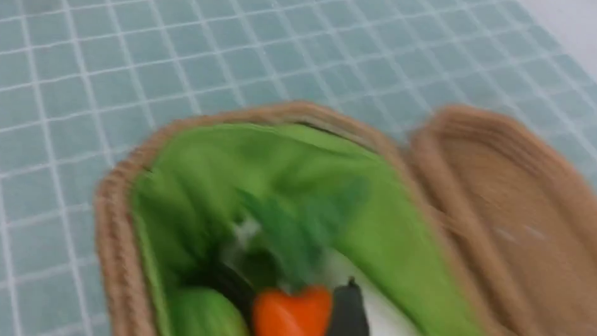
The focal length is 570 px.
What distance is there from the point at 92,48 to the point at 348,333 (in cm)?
51.1

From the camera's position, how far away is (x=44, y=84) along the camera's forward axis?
1.656 feet

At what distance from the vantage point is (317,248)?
315 millimetres

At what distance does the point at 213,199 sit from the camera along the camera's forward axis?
0.342m

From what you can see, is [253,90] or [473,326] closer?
[473,326]

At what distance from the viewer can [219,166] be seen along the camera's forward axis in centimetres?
33.2

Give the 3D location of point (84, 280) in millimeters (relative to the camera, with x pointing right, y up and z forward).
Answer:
(-146, -76, 386)

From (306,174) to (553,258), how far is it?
19.9 cm

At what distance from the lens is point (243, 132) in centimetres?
32.2

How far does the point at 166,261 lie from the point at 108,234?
5.1 cm

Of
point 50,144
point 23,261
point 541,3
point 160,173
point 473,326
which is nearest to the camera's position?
point 473,326

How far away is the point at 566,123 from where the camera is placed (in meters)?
0.546

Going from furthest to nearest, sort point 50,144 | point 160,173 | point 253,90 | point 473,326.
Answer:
1. point 253,90
2. point 50,144
3. point 160,173
4. point 473,326

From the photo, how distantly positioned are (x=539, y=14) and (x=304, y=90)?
11.86 inches

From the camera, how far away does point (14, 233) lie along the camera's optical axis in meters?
0.404

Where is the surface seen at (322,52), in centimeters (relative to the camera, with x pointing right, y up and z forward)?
(2.4, 11.5, 57.7)

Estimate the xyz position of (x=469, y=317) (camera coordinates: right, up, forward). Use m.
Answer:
(0.081, -0.071, 0.269)

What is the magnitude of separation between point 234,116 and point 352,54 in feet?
0.926

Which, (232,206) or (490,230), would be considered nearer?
(232,206)

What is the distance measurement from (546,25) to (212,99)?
381 mm

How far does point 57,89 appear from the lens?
1.646 feet

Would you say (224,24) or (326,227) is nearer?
(326,227)

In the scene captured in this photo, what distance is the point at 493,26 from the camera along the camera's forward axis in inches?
25.19
